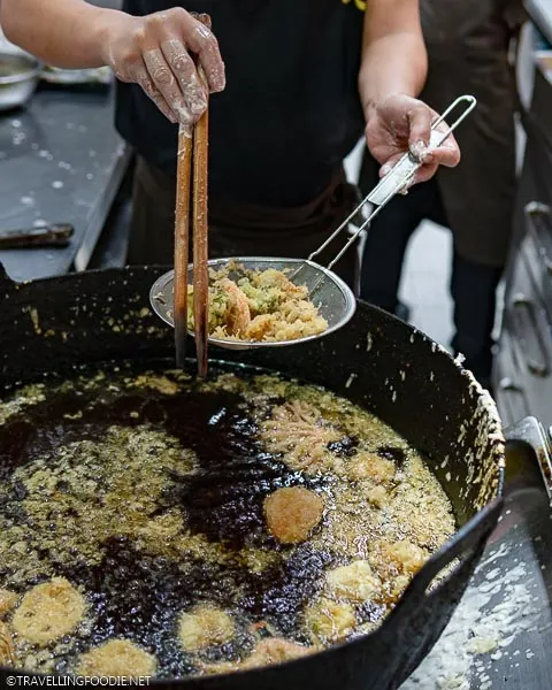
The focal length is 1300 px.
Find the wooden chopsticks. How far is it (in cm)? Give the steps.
Location: (201, 228)
Endpoints: (198, 373), (201, 14)
Span in the image = √((201 − 198)² + (373 − 14)²) = 359 px
True span ≈ 33.0 cm
Distance = focal length × true span / span in the image = 1300 × 33.0 / 359 = 119.5 cm
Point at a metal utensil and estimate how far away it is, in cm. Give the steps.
Location: (308, 268)
Endpoints: (209, 337), (474, 107)
Span in the image = √((474 − 209)² + (337 − 107)²) = 351 px
True span ≈ 36.2 cm
Distance = focal length × true span / span in the image = 1300 × 36.2 / 351 = 134.1 cm
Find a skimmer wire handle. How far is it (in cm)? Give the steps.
Location: (396, 178)
Endpoints: (311, 259), (472, 96)
Span in the image = √((472 − 311)² + (259 − 96)²) = 229 px
True span ≈ 23.2 cm
Distance = focal length × true span / span in the image = 1300 × 23.2 / 229 = 131.7 cm
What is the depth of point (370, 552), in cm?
122.7
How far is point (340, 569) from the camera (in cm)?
119.8
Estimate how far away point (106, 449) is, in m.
1.35
